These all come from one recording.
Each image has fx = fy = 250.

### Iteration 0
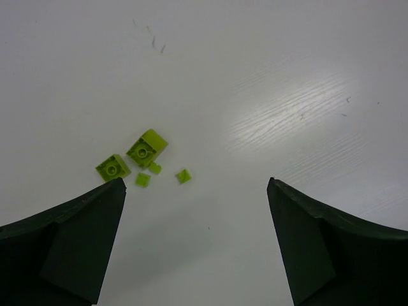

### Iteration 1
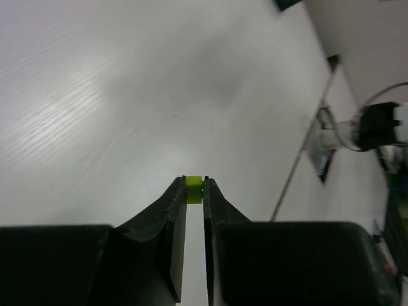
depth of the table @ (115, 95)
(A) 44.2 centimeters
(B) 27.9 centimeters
B
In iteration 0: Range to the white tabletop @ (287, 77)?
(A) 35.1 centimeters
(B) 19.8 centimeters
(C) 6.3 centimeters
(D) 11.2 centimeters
A
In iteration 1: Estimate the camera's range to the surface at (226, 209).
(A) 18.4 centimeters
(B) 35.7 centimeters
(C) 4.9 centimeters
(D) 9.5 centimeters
D
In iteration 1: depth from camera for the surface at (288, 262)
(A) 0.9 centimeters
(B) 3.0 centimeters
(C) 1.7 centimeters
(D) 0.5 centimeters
B
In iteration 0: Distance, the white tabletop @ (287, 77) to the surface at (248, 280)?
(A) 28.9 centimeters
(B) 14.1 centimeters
A
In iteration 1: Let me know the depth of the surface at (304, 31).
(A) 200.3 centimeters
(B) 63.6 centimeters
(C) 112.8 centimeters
B
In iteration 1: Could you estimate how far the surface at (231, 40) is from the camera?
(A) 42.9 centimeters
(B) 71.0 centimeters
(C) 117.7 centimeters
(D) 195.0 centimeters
A
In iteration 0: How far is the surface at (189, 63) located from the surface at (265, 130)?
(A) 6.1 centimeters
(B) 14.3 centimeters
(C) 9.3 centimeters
B
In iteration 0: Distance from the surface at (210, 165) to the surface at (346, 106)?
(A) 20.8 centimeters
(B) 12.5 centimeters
A
